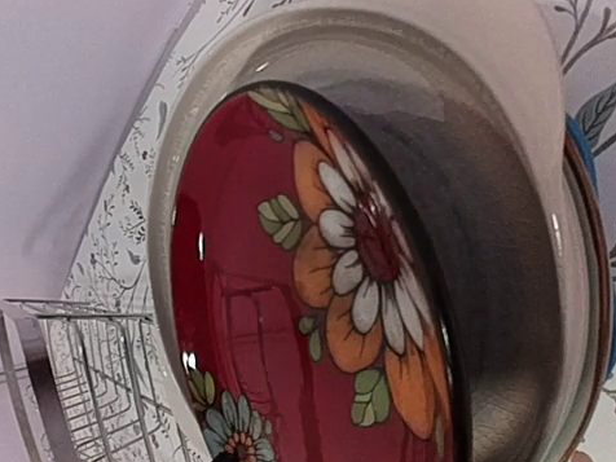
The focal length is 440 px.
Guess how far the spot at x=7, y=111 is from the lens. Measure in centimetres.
28.3
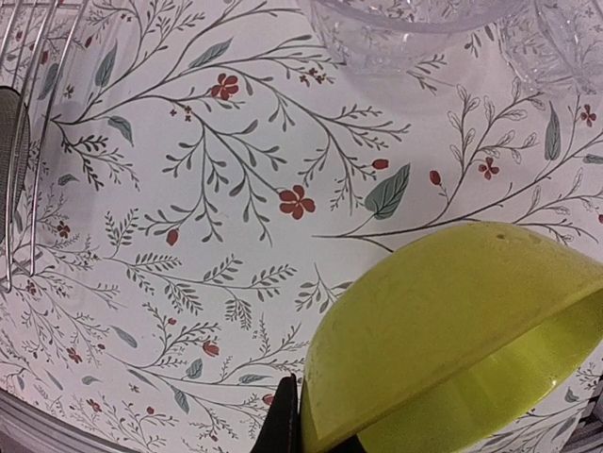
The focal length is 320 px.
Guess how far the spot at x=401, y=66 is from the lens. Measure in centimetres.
15.0
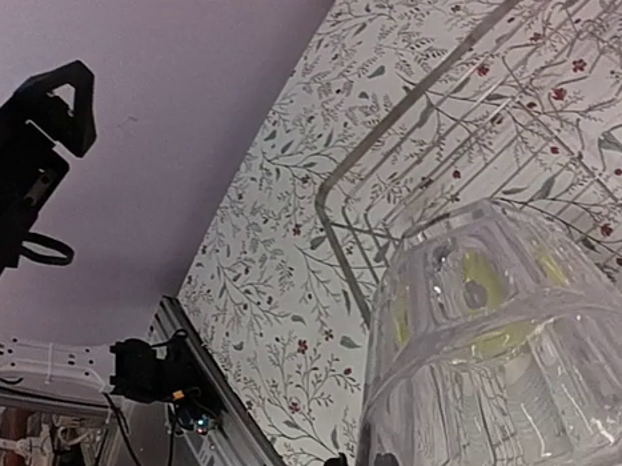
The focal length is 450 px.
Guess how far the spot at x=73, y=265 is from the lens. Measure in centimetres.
74.7
